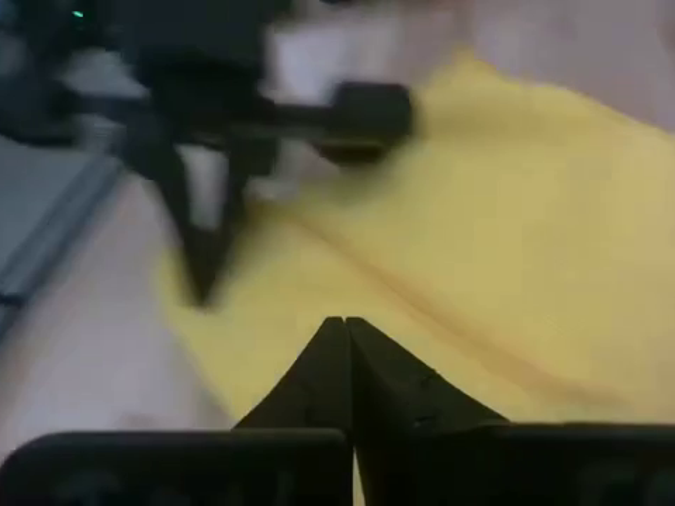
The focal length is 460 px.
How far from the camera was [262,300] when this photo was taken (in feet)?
0.693

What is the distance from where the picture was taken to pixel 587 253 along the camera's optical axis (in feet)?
0.618

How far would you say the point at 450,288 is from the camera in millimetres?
193

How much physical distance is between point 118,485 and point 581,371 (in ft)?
0.532

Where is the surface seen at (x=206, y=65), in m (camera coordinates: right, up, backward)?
(-0.053, 0.075, -0.178)

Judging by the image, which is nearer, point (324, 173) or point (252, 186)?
point (252, 186)

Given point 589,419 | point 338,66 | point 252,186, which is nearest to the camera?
point 589,419

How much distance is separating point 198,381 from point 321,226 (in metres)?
0.095

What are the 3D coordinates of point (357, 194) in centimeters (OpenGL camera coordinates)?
(1.0, 3.0, -24.0)

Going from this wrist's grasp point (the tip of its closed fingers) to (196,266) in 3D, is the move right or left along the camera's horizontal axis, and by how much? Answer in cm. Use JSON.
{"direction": "left", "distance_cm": 6.6}

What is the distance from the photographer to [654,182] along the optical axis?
20.4 cm

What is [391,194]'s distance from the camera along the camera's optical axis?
23.5cm

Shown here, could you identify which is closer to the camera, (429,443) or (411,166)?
(429,443)

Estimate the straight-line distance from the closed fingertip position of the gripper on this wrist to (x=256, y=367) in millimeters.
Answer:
92

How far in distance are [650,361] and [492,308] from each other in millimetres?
51

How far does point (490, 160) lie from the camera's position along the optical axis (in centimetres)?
23.4

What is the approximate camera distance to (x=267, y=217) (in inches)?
9.69

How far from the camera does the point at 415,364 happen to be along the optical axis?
80 mm

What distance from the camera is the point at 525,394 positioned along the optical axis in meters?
0.159

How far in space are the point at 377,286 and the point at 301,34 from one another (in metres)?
0.277

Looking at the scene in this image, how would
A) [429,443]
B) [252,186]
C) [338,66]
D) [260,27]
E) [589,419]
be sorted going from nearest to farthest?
1. [429,443]
2. [589,419]
3. [260,27]
4. [252,186]
5. [338,66]

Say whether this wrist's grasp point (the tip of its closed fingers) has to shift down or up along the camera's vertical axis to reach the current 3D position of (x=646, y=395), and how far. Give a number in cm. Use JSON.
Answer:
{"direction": "down", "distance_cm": 2.6}

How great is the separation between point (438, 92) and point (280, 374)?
19.6 cm

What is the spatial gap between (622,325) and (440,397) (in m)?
0.130

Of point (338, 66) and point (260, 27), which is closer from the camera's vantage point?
point (260, 27)

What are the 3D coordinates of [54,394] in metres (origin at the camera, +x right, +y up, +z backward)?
(-0.136, -0.068, -0.206)

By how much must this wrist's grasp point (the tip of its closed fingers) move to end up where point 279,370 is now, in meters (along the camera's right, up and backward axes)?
(-0.026, -0.029, -0.076)
